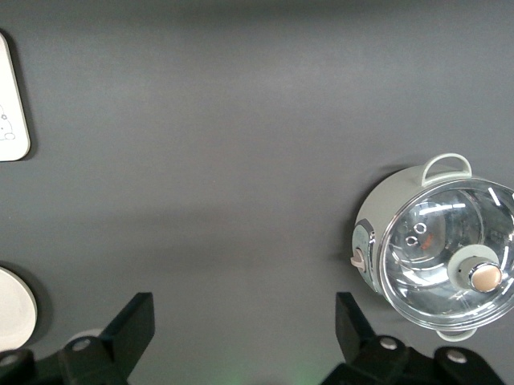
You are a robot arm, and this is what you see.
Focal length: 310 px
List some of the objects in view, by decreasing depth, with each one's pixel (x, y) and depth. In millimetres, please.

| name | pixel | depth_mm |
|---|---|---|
| white round plate | [18, 303] | 610 |
| white electric cooking pot | [434, 238] | 492 |

